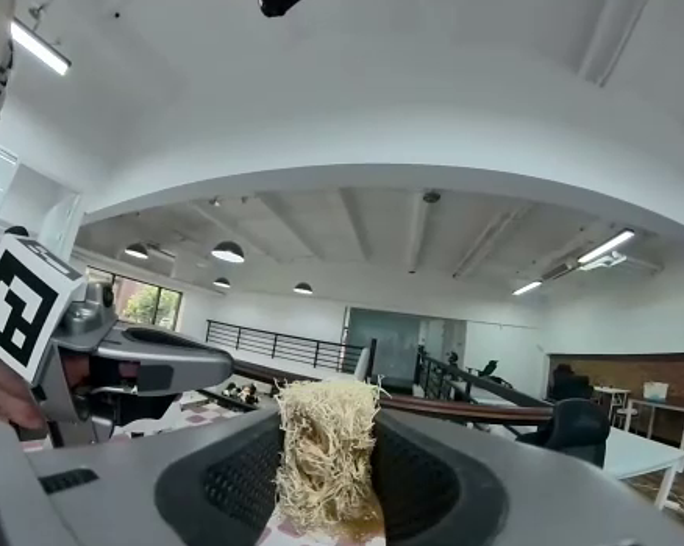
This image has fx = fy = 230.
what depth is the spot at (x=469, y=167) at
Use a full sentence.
From the lens, the spot at (x=469, y=167) is about 1.12 m away.
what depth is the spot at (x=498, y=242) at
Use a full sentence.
From the lens, the spot at (x=498, y=242) is about 4.12 m away.
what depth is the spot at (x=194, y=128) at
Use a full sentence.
From the lens, the spot at (x=194, y=128) is about 1.79 m away.
